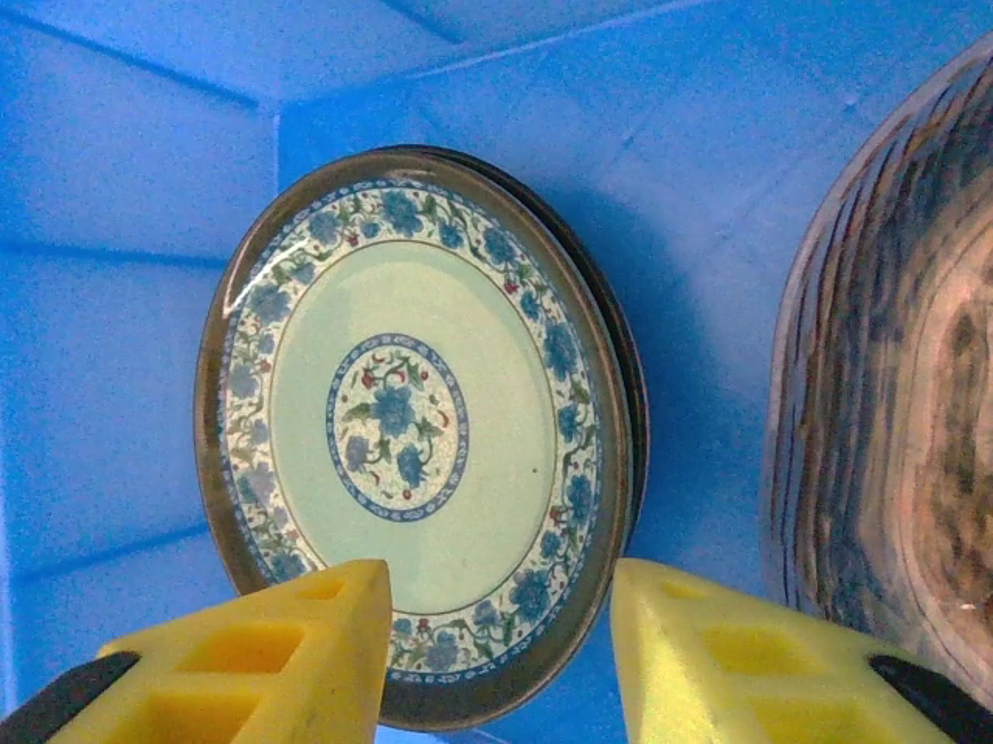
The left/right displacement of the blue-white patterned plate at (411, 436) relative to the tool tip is 2.5 cm left.
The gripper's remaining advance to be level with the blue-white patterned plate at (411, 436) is 7.4 cm.
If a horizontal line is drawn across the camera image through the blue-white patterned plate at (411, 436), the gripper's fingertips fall below it.
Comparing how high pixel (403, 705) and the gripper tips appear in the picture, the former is lower.
